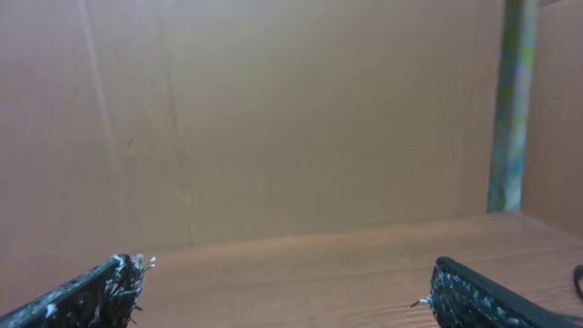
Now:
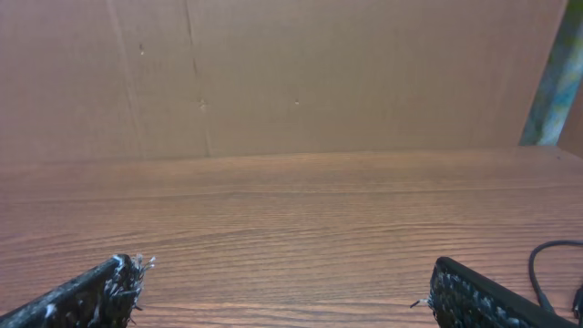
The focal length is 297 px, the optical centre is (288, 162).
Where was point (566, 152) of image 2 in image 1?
[529, 216]
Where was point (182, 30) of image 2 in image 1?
[168, 128]
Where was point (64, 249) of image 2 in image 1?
out of view
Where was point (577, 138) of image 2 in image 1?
[535, 204]
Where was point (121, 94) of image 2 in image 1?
[107, 187]
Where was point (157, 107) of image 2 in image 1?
[142, 198]
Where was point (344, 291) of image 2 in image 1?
out of view
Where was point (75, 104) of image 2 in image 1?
[60, 199]
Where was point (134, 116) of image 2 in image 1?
[119, 207]
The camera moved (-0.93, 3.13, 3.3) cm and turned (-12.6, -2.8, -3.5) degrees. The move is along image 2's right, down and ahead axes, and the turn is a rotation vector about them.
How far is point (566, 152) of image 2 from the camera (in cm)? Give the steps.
Same point in image 1: (529, 216)
Lens distortion: small
With the camera's turn undone = (529, 216) rotated by (12.6, 2.8, 3.5) degrees = (547, 166)
Disparity in x = 547 − 566 = -19 px
Pixels from centre = 547 − 288 = 259 px
Depth = (focal length × move right − pixels from centre × move ahead) / disparity = (297 × (-0.93) − 259 × 3.3) / (-19) = (-276.21 − 854.7) / (-19) = -1130.91 / (-19) = 59.5 cm
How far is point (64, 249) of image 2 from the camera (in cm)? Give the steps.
Same point in image 1: out of view, so can't triangulate
Depth by eye ≈ 39.0 cm
